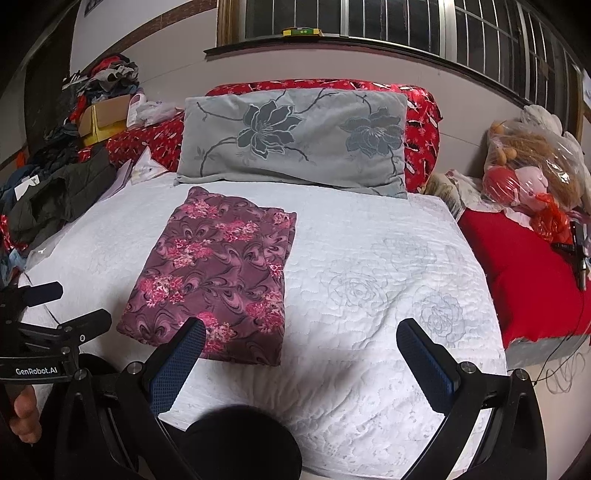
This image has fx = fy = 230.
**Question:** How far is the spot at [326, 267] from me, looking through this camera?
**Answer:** About 0.325 meters.

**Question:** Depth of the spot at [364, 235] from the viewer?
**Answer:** About 0.385 meters.

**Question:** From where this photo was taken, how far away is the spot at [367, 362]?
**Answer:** About 0.216 meters.

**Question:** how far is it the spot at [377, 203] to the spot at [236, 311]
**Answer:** About 0.386 meters.

